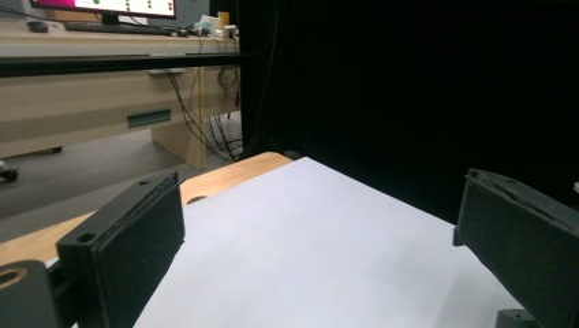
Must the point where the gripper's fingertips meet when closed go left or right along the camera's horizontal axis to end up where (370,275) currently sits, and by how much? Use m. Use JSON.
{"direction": "right", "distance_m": 0.091}

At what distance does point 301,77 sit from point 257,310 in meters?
1.309

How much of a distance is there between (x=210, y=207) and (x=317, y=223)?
0.165m

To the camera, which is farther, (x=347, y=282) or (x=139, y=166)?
(x=139, y=166)

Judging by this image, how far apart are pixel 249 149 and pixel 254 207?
3.763 ft

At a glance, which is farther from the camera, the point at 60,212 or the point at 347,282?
the point at 60,212

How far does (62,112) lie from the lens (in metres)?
1.158

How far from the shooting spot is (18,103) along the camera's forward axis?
1052 millimetres

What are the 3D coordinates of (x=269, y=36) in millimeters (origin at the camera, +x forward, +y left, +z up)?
(1332, 91, 575)

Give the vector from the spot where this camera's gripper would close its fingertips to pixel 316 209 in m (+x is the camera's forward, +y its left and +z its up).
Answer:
(0.364, -0.032, -0.066)

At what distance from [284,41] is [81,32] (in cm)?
86.5

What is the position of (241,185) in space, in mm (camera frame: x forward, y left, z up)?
(520, 86, -37)

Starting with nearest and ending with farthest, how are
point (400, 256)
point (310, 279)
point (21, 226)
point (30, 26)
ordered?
1. point (310, 279)
2. point (400, 256)
3. point (30, 26)
4. point (21, 226)

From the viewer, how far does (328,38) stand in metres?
1.308

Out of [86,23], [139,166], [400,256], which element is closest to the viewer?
[400,256]

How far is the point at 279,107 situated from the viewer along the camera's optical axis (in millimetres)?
1517

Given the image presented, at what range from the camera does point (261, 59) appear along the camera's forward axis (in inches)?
54.40

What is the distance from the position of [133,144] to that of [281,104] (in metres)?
1.104

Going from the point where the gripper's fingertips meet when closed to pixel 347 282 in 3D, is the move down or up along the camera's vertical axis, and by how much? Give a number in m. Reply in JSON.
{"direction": "down", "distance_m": 0.134}

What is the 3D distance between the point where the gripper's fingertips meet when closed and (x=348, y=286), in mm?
278

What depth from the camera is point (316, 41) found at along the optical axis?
4.470 feet

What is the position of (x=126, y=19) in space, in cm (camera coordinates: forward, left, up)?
(151.7, 84.5, 74.3)

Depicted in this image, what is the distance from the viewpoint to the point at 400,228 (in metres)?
0.456

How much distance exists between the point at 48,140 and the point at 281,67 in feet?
3.354

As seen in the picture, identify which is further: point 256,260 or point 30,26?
point 30,26

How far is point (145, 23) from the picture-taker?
1.570 meters

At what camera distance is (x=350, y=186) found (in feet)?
1.823
